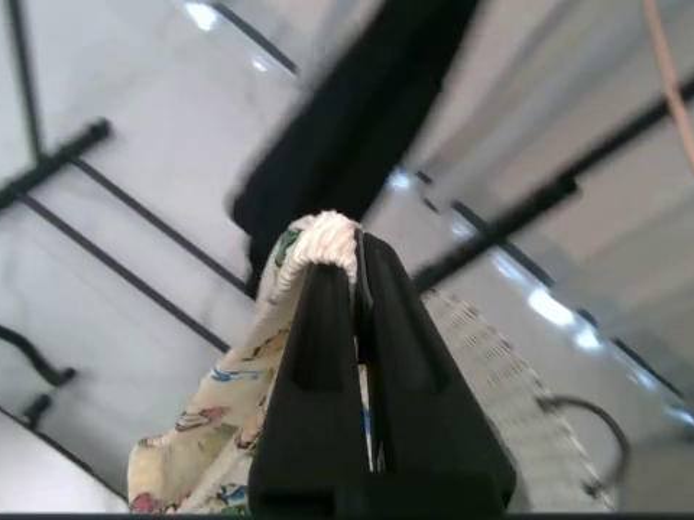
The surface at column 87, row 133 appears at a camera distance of 1.01 m.
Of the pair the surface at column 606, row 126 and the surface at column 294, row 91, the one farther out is the surface at column 294, row 91.
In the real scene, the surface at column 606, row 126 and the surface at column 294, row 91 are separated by 0.85 m, point to point.
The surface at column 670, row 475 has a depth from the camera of 1.30 m.
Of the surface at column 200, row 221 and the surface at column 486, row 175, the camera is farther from the surface at column 486, row 175.
